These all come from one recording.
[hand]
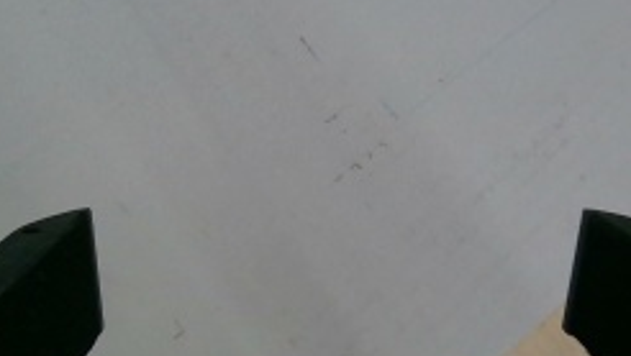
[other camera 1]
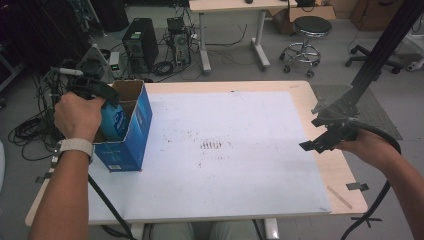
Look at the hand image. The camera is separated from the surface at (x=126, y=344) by 24.8 cm.
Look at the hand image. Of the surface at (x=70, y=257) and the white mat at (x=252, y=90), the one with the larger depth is the white mat at (x=252, y=90).
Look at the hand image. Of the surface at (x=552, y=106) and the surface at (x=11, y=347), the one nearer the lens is the surface at (x=11, y=347).
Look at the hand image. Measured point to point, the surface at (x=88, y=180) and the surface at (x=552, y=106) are 24.2 cm apart.
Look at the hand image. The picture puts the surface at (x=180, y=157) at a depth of 27.2 cm.
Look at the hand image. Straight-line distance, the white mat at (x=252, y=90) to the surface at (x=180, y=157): 5.0 cm.
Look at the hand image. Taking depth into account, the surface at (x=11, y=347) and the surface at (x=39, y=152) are 22.0 cm apart.
